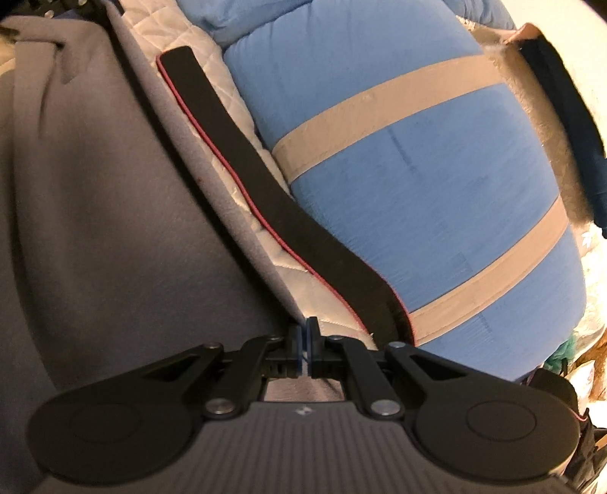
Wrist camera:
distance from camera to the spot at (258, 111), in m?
approximately 0.271 metres

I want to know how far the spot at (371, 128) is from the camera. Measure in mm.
approximately 248 millimetres

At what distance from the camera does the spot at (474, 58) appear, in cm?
approximately 23.0 centimetres

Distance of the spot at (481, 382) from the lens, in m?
approximately 0.058 metres

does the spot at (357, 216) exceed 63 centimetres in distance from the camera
no

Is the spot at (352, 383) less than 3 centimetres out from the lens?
no

